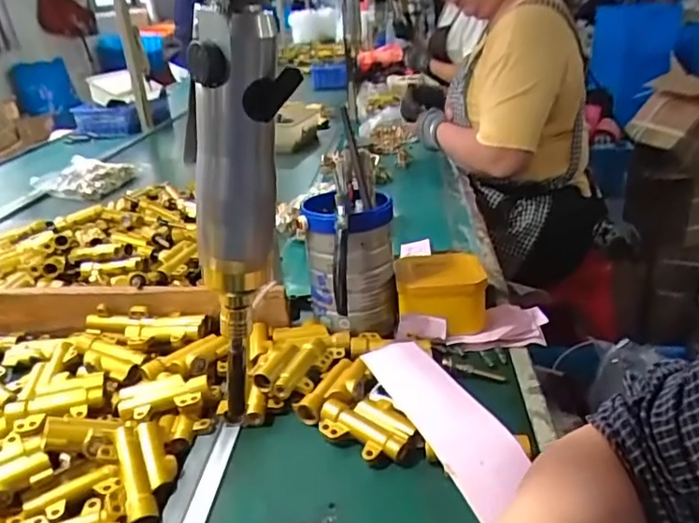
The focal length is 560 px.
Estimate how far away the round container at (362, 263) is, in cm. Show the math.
Edge pixels: (333, 191), (338, 329)
Real span ≈ 15.6 cm
Span in the image = √((338 − 333)² + (329 − 191)²) = 138 px
Depth = focal length × real span / span in the image = 560 × 15.6 / 138 = 63.3 cm
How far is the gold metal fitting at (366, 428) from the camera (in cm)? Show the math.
Edge pixels: (322, 407), (405, 454)
Real span ≈ 8.6 cm
Span in the image = √((405 − 322)² + (454 − 407)²) = 95 px
Depth = focal length × real span / span in the image = 560 × 8.6 / 95 = 50.7 cm
